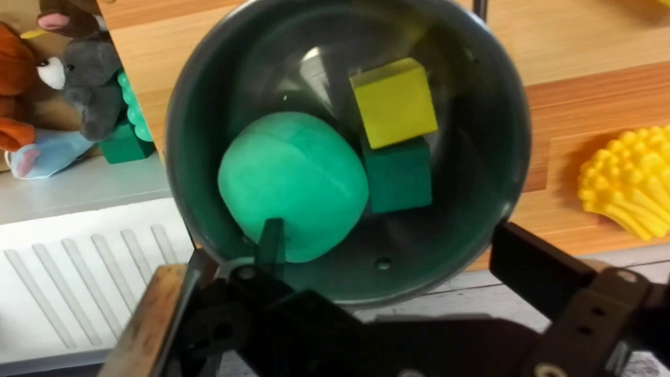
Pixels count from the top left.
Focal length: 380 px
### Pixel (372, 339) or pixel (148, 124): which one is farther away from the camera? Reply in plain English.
I think pixel (148, 124).

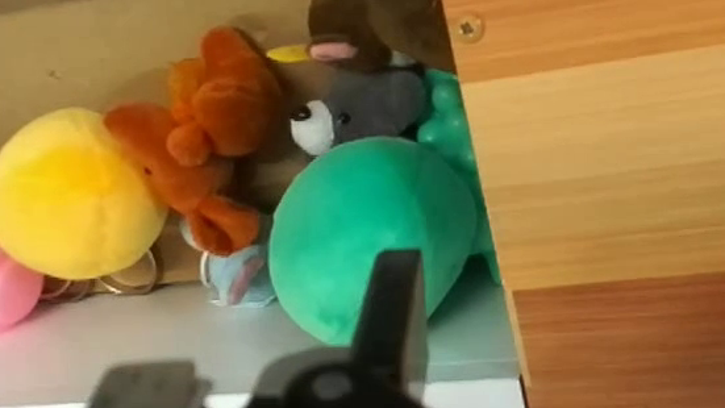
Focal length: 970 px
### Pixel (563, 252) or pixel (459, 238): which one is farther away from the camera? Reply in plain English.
I think pixel (459, 238).

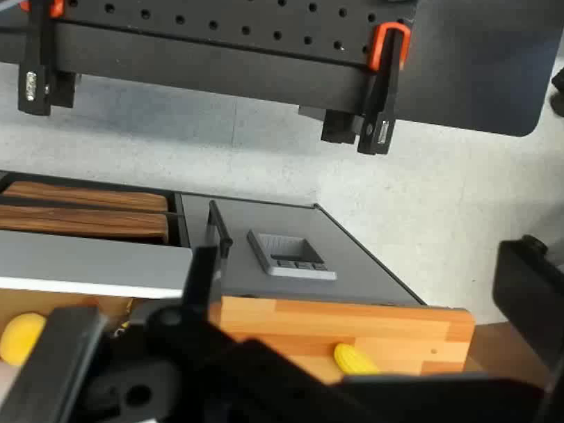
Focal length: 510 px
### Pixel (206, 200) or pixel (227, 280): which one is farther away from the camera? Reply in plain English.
I think pixel (206, 200).

